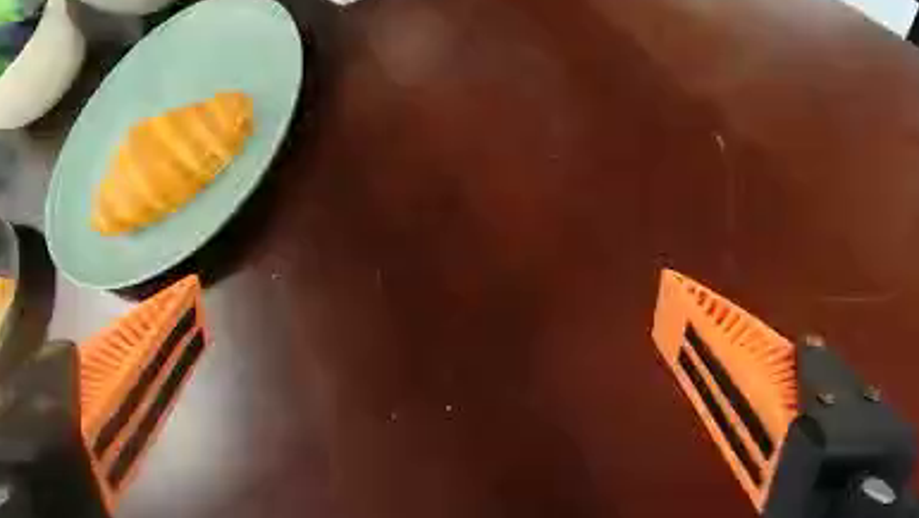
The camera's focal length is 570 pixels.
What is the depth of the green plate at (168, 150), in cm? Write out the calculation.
Actual size ≈ 24.9 cm
Edges: (69, 278), (282, 5)
Apparent size = √((282 - 69)² + (278 - 5)²) = 346 px
Distance = focal length × actual size / apparent size = 570 × 24.9 / 346 = 41.0 cm
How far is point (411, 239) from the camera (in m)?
0.308
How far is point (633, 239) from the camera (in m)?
0.254
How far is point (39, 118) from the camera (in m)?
0.560
